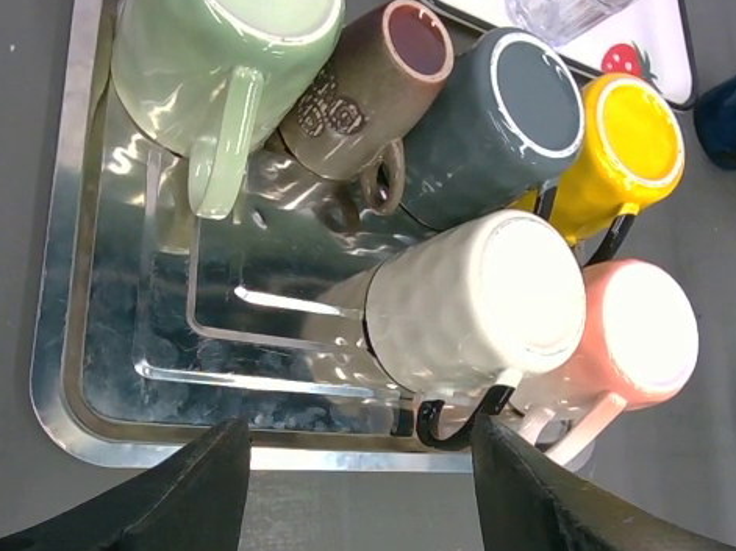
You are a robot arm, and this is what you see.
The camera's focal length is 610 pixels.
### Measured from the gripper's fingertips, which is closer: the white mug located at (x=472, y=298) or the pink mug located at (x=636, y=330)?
The white mug.

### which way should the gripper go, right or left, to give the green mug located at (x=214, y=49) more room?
Right.

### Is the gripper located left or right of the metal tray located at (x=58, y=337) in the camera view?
Right.

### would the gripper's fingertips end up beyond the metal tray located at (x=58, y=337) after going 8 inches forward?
Yes.

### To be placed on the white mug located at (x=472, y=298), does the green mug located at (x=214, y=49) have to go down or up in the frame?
Down.

